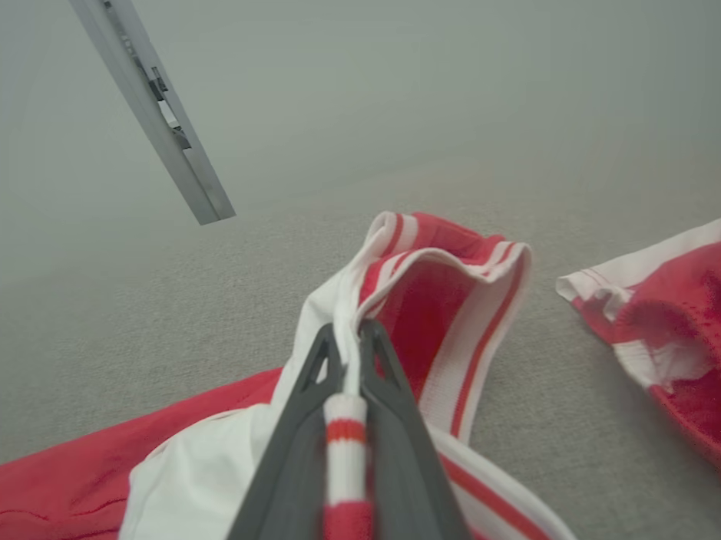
the depth at the spot at (302, 264)? Give it in centimetres.
28.1 cm

The spot at (226, 70) is how far from the camera? Give it in centimetres.
58.4 cm

Check which of the spot at (13, 49) and the spot at (253, 245) is farther from the camera.
the spot at (13, 49)

Range to the spot at (151, 264)? Give it in centimetres.
34.8 cm

